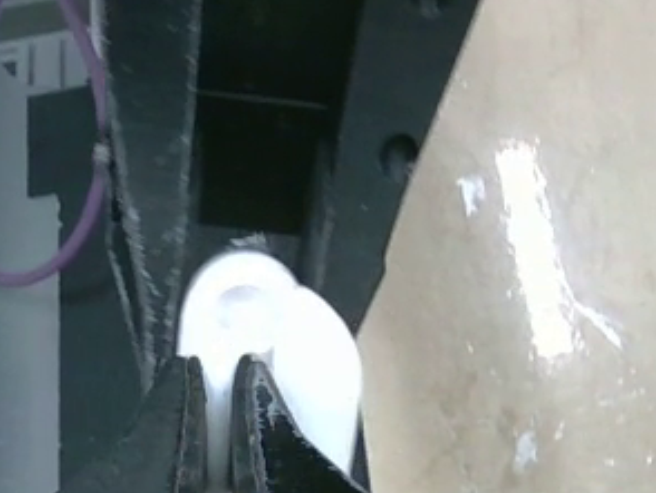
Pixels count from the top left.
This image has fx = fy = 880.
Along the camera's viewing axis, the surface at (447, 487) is 40.8 cm out.
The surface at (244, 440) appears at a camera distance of 10.1 cm.
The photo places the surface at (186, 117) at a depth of 17.3 cm.
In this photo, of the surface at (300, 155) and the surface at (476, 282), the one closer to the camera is the surface at (300, 155).
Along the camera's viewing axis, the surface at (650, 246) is 44.1 cm out.
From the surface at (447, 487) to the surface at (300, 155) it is 24.5 cm.
